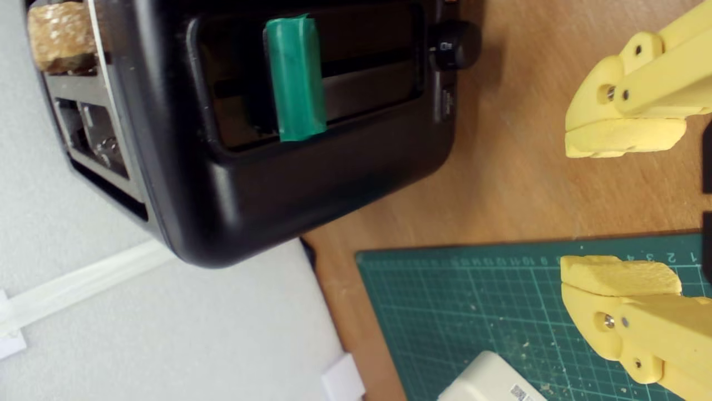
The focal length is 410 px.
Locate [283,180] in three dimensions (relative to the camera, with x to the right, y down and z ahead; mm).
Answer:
(-38, -17, 255)

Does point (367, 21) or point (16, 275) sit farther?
point (16, 275)

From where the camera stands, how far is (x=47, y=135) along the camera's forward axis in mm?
503

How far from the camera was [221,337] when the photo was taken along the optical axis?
615mm

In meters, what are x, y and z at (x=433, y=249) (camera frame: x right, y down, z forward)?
(0.104, 0.049, 0.489)

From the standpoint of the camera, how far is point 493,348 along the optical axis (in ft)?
1.537

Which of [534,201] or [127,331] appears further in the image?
[127,331]

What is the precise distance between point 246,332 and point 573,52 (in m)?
0.550

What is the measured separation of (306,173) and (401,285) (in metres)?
0.330

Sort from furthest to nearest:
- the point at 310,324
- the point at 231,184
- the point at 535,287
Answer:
the point at 310,324 > the point at 535,287 > the point at 231,184

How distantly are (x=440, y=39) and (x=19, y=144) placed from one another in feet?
1.611

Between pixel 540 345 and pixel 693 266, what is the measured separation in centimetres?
16.7

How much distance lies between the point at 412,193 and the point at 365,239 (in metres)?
0.127

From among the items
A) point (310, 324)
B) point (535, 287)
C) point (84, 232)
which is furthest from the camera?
point (310, 324)

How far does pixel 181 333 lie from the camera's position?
23.03 inches

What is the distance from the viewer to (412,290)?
54.0 cm

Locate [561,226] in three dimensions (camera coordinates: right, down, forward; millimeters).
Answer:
(189, 16, 364)

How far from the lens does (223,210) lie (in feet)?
0.776

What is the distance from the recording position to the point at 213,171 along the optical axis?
227 millimetres

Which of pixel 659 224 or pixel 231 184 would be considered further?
pixel 659 224

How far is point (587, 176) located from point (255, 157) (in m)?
0.264

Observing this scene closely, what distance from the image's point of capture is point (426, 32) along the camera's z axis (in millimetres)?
305

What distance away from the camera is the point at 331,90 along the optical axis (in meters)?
0.261
